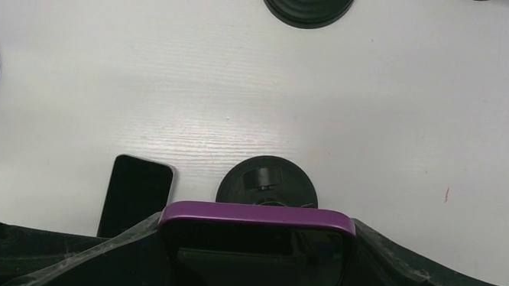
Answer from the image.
For the phone @ (x=267, y=252), what's the left/right correction for the gripper? I need it in cm. Use a full sentence.
The sideways correction needed to align the end effector with the phone @ (x=267, y=252) is 0.5cm to the right.
Tell me the distance from the viewpoint to the phone @ (x=267, y=252). I need it in cm. Use a full sentence.
The camera sees the phone @ (x=267, y=252) at a depth of 11.9cm.
